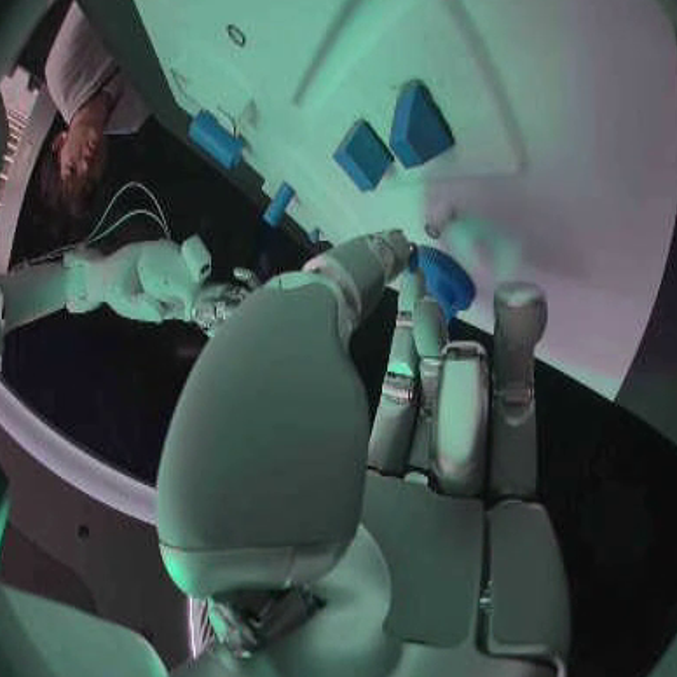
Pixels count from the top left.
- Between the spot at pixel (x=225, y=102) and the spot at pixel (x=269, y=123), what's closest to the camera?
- The spot at pixel (x=225, y=102).
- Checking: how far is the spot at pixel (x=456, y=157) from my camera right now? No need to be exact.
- Approx. 69 millimetres.
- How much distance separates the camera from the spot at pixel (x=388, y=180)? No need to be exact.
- Approx. 111 millimetres.
